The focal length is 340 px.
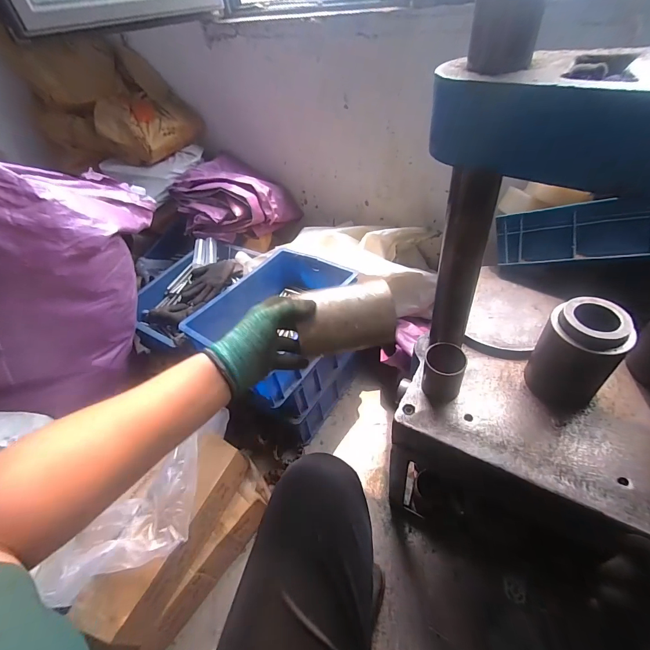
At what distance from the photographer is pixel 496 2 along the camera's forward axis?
31.6cm

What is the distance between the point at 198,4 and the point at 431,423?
1316 mm

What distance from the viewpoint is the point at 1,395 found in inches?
32.39

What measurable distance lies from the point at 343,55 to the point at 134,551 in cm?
127.5

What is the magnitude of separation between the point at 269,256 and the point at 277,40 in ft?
2.122

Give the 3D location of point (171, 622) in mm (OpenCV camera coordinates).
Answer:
(-322, 628, 764)

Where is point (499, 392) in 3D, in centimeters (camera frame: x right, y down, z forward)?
(32.1, 12.1, 61.4)

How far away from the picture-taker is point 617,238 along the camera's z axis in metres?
0.639

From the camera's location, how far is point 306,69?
1.041 meters

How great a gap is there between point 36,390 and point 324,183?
105.4cm

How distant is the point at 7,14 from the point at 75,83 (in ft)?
1.487

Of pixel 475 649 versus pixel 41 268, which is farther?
pixel 475 649

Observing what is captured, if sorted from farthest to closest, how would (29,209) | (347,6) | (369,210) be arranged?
(369,210) → (347,6) → (29,209)

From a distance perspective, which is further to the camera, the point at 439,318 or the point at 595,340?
the point at 439,318

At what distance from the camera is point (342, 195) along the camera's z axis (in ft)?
4.188

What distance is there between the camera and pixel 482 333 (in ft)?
2.287

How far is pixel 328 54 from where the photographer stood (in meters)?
0.984

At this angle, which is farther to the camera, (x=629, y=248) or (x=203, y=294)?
(x=203, y=294)

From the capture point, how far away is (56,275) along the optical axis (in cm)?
65.9

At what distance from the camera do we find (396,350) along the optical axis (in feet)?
3.337

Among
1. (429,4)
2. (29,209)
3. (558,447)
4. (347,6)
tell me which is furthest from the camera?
(347,6)

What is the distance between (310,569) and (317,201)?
120.5 centimetres

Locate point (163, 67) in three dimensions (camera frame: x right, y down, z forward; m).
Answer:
(-0.571, -0.925, 1.243)
